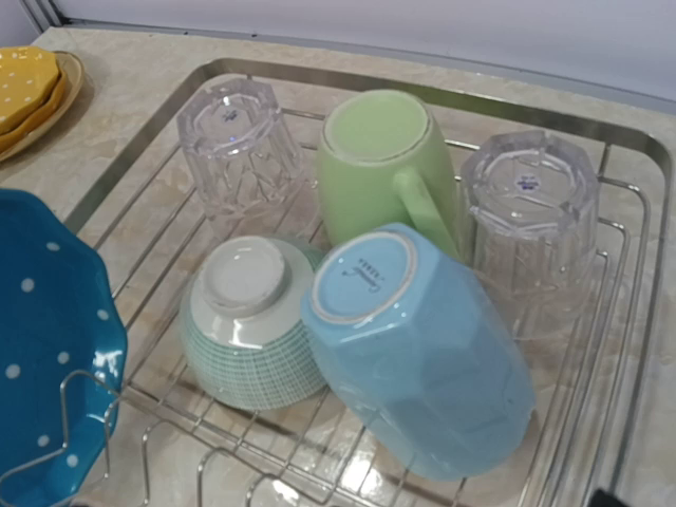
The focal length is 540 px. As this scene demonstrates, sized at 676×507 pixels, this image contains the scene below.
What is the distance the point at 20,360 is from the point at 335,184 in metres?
0.18

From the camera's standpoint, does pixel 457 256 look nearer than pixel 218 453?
Yes

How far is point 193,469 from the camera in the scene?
1.026 ft

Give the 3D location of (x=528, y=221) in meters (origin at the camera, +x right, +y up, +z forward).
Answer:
(0.089, 0.015, 0.236)

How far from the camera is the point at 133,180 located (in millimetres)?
476

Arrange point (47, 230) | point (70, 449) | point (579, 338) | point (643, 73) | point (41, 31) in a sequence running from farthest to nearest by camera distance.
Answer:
point (41, 31), point (643, 73), point (579, 338), point (70, 449), point (47, 230)

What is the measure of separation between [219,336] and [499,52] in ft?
1.26

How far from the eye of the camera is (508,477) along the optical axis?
0.909 feet

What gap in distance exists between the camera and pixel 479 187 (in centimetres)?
25.3

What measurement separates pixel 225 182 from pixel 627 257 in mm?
269

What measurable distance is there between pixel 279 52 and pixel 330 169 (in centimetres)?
33.1

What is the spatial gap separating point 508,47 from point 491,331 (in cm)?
36.2

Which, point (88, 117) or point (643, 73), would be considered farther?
point (88, 117)

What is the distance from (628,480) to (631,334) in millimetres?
91

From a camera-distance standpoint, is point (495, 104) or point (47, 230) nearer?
point (47, 230)

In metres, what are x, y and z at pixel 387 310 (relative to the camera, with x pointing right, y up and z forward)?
(0.019, -0.020, 0.192)

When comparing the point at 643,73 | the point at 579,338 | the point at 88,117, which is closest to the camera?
the point at 579,338

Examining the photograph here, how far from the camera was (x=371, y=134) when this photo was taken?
265mm

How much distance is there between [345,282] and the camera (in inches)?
8.46

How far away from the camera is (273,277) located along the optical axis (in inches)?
10.99

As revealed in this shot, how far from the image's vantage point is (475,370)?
0.674 feet

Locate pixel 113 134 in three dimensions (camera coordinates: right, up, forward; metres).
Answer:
(-0.226, 0.123, 0.525)

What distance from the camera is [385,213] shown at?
26.9 cm
